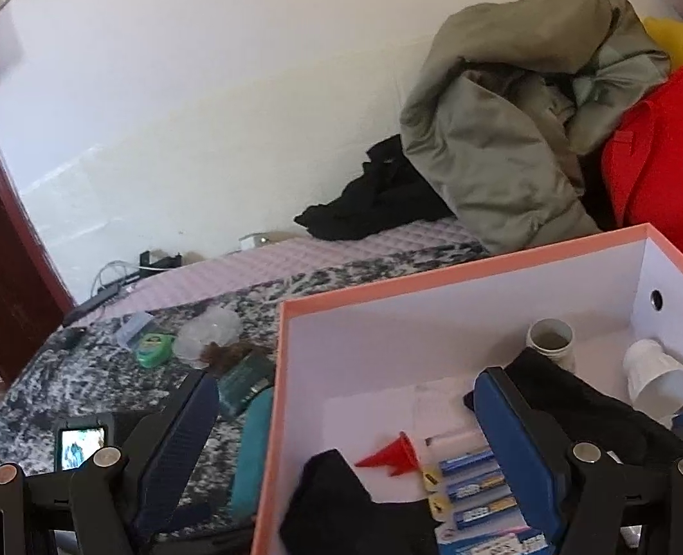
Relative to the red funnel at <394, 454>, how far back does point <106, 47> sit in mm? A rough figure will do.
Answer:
roughly 338 mm
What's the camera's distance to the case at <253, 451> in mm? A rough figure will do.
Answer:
roughly 330 mm
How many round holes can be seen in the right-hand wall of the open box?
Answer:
There is one round hole in that wall.
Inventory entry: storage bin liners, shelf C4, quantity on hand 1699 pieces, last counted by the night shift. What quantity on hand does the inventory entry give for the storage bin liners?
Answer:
1699 pieces
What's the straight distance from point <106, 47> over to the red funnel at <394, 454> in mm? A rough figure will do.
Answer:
roughly 918 mm
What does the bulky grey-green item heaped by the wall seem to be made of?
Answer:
Fabric
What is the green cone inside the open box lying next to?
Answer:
The cone is red, not green; it's next to a black cloth and some blue-labelled packs.
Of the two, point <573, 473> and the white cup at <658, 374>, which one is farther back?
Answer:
the white cup at <658, 374>
